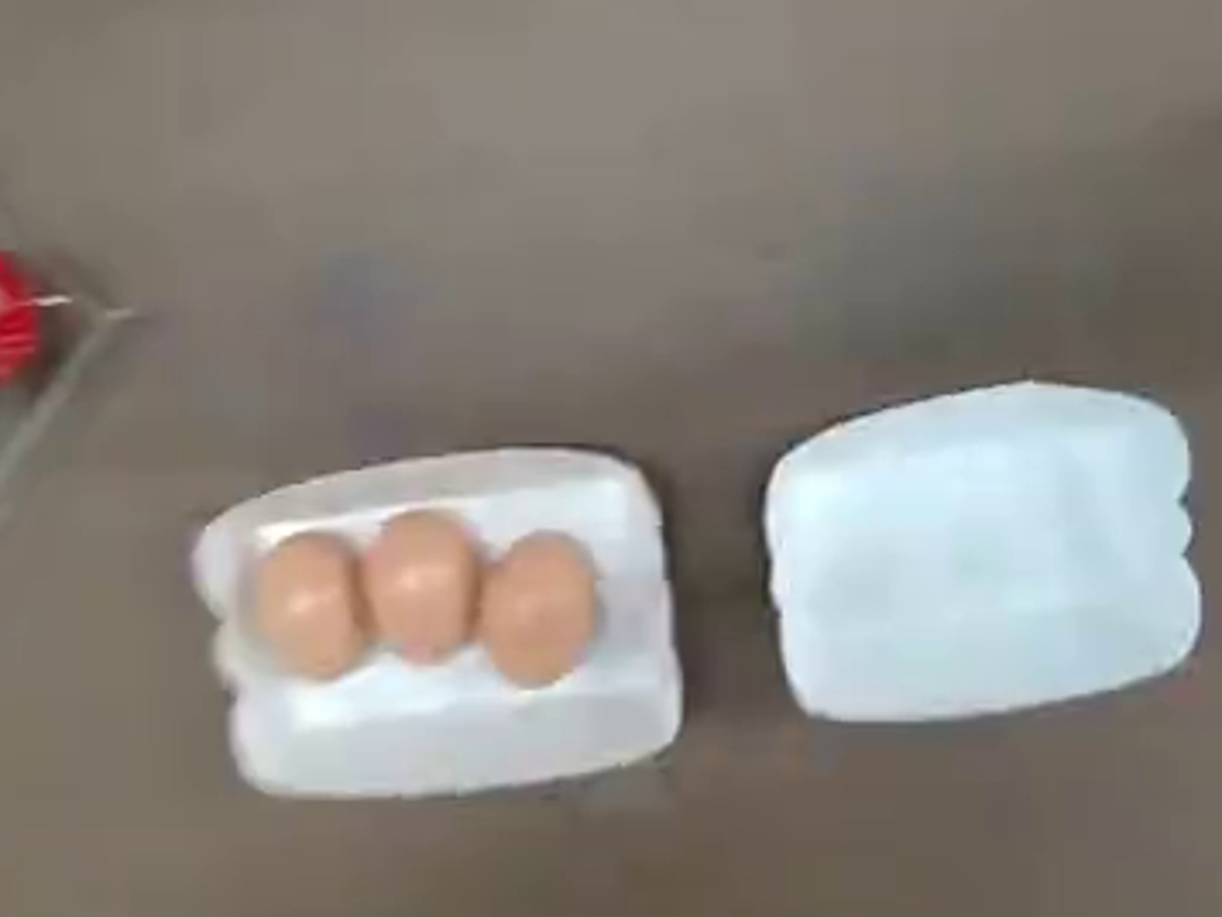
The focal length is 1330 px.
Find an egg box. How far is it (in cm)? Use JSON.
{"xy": [386, 733], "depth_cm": 51.6}
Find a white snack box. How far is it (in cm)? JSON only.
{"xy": [980, 547], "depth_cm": 47.6}
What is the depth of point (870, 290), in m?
0.484
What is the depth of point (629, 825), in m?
0.545
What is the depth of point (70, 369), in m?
0.513
